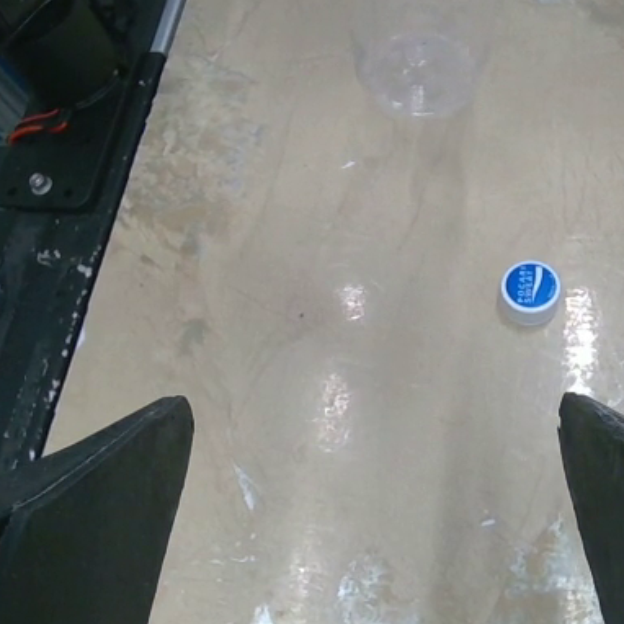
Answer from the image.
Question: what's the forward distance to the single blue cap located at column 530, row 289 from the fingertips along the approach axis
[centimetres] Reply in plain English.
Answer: The remaining forward travel before the fingers are even with the single blue cap located at column 530, row 289 is 13.8 cm.

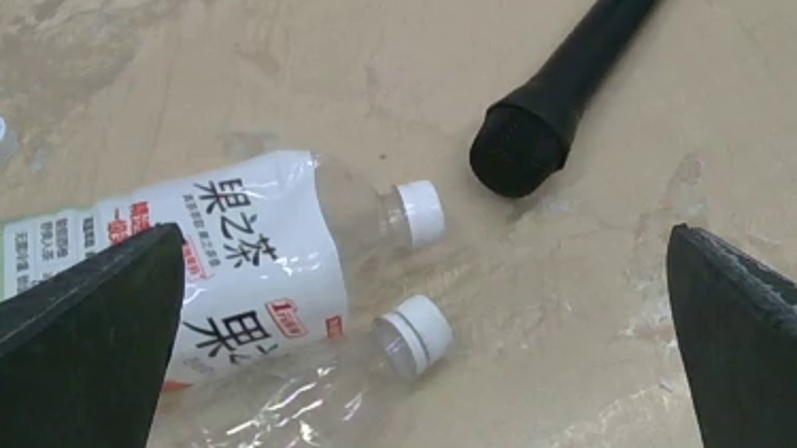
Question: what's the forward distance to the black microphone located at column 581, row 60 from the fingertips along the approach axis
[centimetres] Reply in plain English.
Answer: The remaining forward travel before the fingers are even with the black microphone located at column 581, row 60 is 24.5 cm.

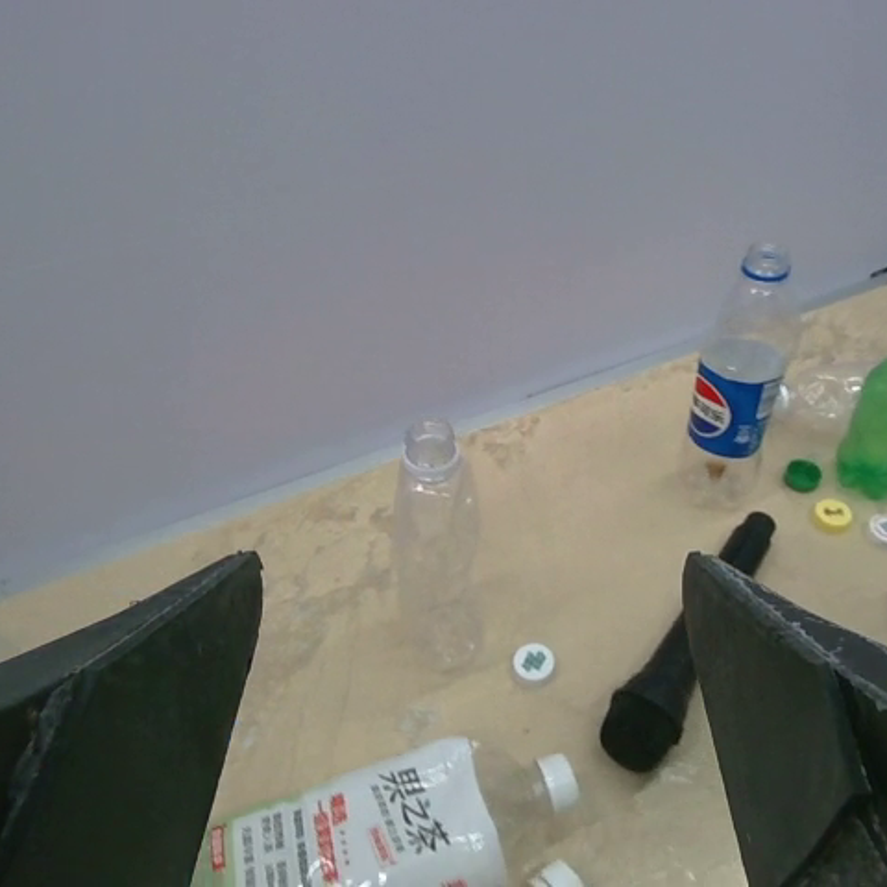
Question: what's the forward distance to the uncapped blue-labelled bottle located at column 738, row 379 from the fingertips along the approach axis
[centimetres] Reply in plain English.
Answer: The remaining forward travel before the fingers are even with the uncapped blue-labelled bottle located at column 738, row 379 is 29.7 cm.

